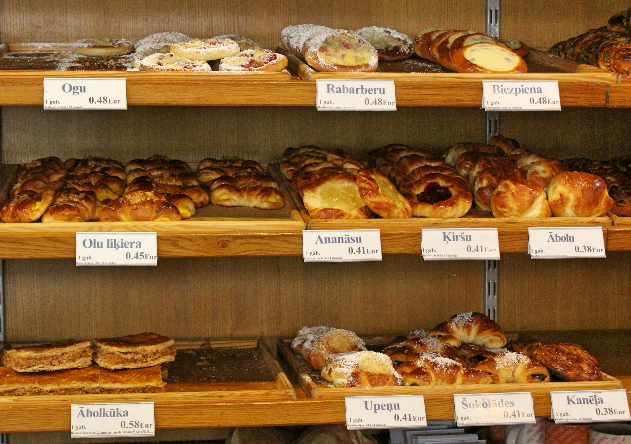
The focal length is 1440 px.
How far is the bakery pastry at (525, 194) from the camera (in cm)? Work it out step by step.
Edge pixels: (491, 200), (547, 200)
Real size ≈ 7.4 cm
Apparent size = 547 - 491 = 56 px
Depth = focal length × real size / apparent size = 1440 × 7.4 / 56 = 190.3 cm
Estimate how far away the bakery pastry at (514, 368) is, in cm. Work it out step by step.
Edge pixels: (473, 366), (546, 368)
Real size ≈ 9.8 cm
Apparent size = √((546 - 473)² + (368 - 366)²) = 73 px
Depth = focal length × real size / apparent size = 1440 × 9.8 / 73 = 193.3 cm
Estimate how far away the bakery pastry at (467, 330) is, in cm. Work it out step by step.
Edge pixels: (427, 333), (506, 339)
Real size ≈ 11.2 cm
Apparent size = √((506 - 427)² + (339 - 333)²) = 79 px
Depth = focal length × real size / apparent size = 1440 × 11.2 / 79 = 204.2 cm
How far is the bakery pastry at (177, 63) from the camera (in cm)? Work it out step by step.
Edge pixels: (133, 64), (208, 64)
Real size ≈ 9.6 cm
Apparent size = 208 - 133 = 75 px
Depth = focal length × real size / apparent size = 1440 × 9.6 / 75 = 184.3 cm
